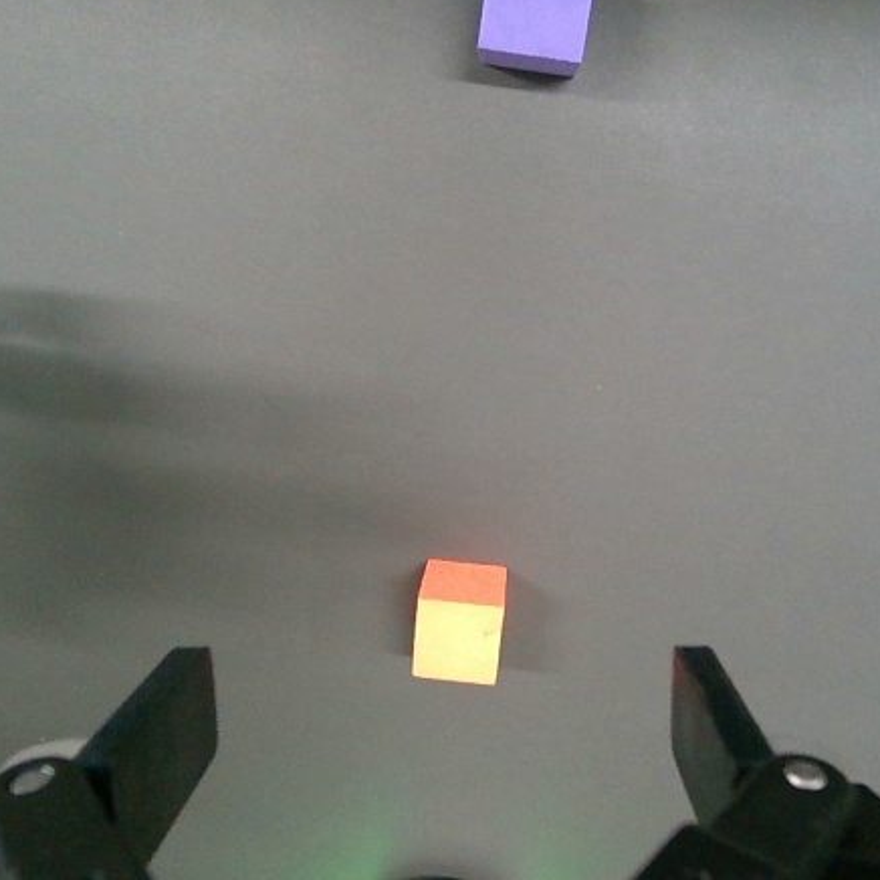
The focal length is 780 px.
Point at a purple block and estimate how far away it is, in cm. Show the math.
Location: (535, 7)
Endpoints: (484, 0), (590, 15)
Span in pixels = √((590 - 484)² + (15 - 0)²) = 107 px
Physical span ≈ 6.1 cm
Depth = focal length · physical span / span in pixels = 780 · 6.1 / 107 = 44.5 cm
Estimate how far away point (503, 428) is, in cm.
56.4
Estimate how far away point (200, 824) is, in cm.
66.5
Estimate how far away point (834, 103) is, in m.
0.499
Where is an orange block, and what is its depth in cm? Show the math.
Location: (459, 622)
Endpoints: (452, 680), (465, 562)
Span in pixels = √((465 - 452)² + (680 - 562)²) = 119 px
Physical span ≈ 8.4 cm
Depth = focal length · physical span / span in pixels = 780 · 8.4 / 119 = 55.1 cm
